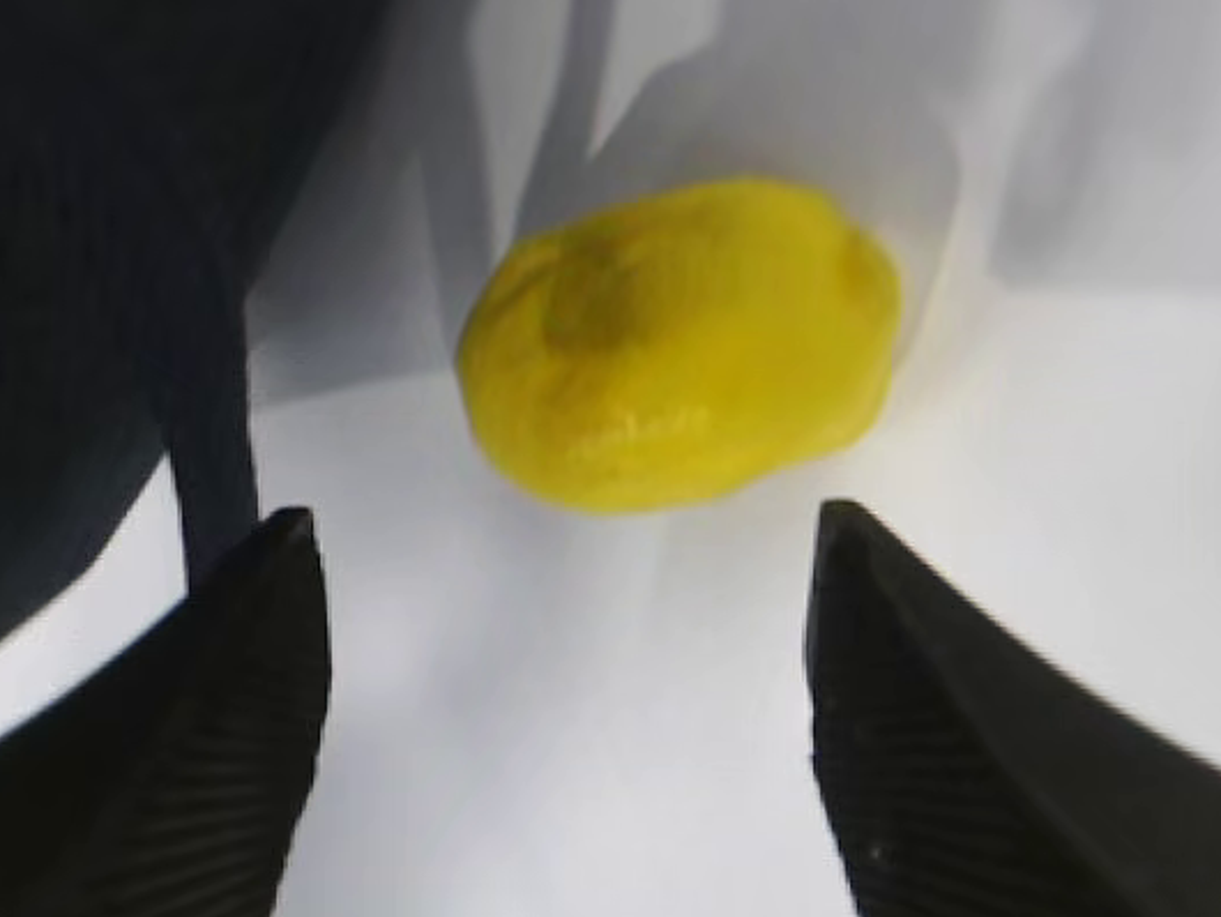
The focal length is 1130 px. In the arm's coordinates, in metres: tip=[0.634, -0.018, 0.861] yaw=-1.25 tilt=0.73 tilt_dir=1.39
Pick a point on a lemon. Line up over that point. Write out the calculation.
Lemon: pixel (673, 346)
Going straight down, the gripper lands at: (800, 481)
Offset right in the picture ≈ -0.011 m
Offset up in the picture ≈ 0.021 m
Picture right, in the arm's axes = (cos(yaw), sin(yaw)) = (cos(-1.25), sin(-1.25)) = (0.315, -0.949)
Picture up, in the arm's axes = (-sin(yaw), cos(yaw)) = (0.949, 0.315)
Move = offset right × picture right + offset up × picture up = -0.011 × (0.315, -0.949) + 0.021 × (0.949, 0.315) = (0.016, 0.017) m
Target = tip + move = (0.634, -0.018) + (0.016, 0.017) = (0.650, -0.001) m
Distance to move = √(0.016² + 0.017²) = 0.023 m
Already lined up (within 0.02 m)? 0.023 ≥ 0.02, so no
